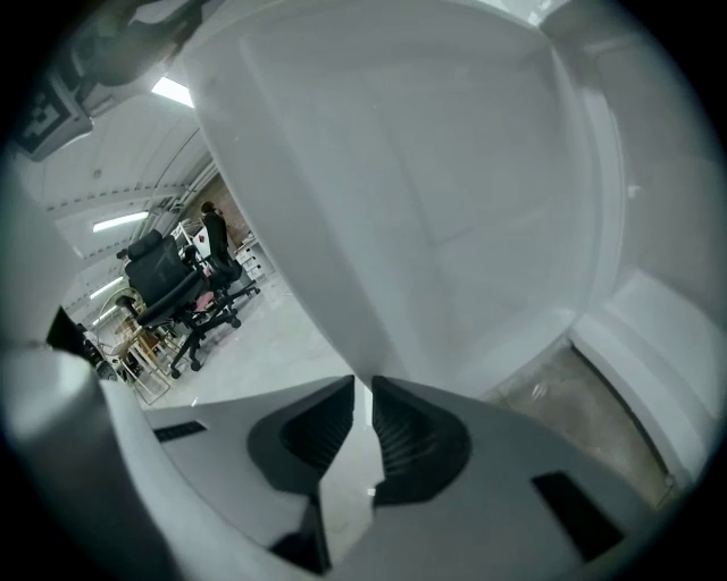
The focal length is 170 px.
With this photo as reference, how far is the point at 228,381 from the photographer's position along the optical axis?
545mm

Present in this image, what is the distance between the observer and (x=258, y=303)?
4.570 feet

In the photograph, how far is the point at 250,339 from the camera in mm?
795

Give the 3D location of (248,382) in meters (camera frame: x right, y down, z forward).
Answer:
(-0.417, 0.325, 0.497)

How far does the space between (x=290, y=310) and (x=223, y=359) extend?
474 millimetres

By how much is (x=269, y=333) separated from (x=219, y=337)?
0.78m

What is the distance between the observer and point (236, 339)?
2.915 ft

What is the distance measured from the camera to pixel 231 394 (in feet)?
1.56

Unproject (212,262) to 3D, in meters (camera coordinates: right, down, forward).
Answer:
(-1.531, -0.291, 1.372)

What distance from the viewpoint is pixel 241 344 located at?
2.618ft

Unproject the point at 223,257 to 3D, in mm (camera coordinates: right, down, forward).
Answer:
(-1496, -364, 1478)

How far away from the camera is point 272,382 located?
45.3 cm

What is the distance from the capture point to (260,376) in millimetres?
503

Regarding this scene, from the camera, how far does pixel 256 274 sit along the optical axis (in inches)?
118.49
